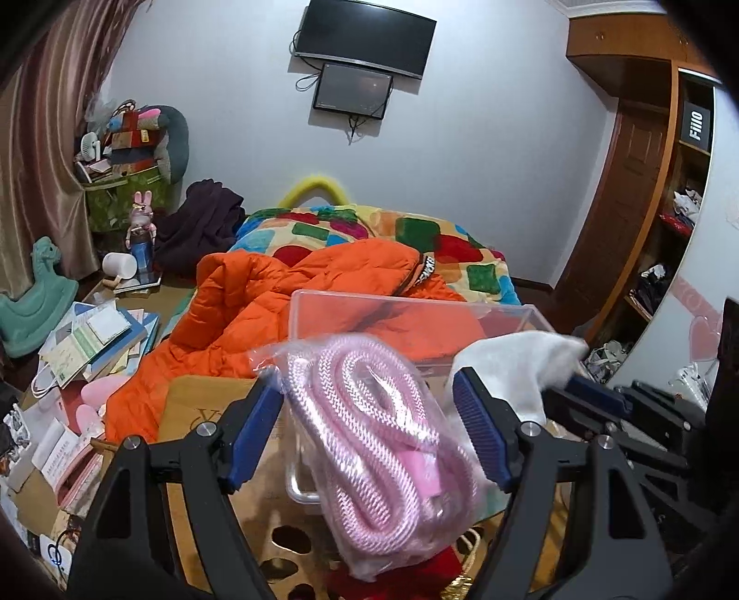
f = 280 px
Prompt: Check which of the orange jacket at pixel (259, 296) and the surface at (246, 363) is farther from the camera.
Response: orange jacket at pixel (259, 296)

